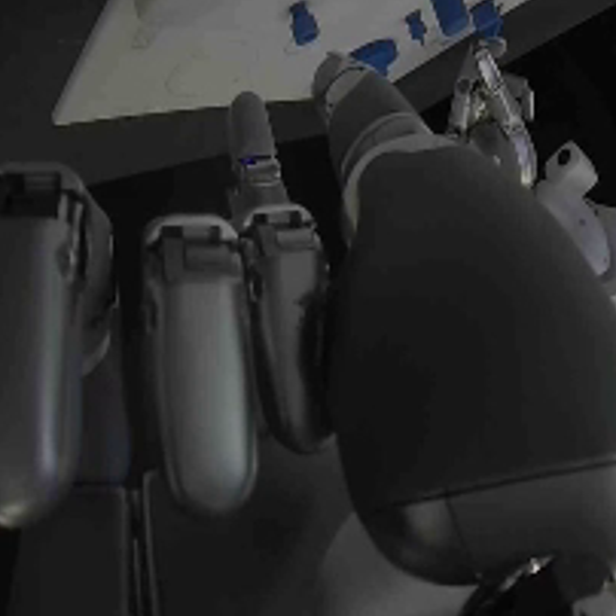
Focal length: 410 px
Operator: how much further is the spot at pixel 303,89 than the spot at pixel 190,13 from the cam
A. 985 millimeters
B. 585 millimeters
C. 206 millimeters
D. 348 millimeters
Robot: C
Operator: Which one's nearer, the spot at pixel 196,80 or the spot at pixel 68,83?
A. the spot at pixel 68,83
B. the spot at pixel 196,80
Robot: A
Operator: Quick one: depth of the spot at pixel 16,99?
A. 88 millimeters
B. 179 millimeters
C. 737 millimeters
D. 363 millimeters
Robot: B
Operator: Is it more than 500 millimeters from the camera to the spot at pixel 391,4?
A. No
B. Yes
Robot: A
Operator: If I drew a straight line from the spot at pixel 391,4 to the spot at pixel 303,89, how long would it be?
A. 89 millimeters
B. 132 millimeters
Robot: B
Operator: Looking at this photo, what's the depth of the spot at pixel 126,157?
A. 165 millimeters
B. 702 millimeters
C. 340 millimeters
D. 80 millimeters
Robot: C
